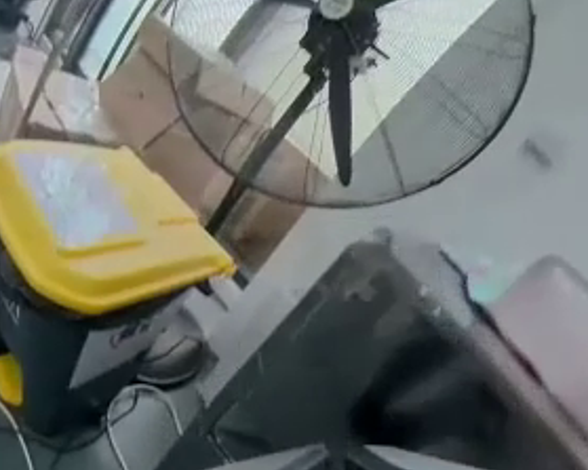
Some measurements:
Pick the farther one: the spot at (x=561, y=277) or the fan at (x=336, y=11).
The fan at (x=336, y=11)

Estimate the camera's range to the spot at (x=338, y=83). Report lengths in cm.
63.0 centimeters

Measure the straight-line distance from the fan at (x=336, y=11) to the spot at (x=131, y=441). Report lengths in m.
1.091 meters

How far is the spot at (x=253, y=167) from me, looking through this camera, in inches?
30.5 inches

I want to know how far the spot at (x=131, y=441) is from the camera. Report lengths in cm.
70.0 centimeters

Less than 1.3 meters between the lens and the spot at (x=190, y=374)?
Yes

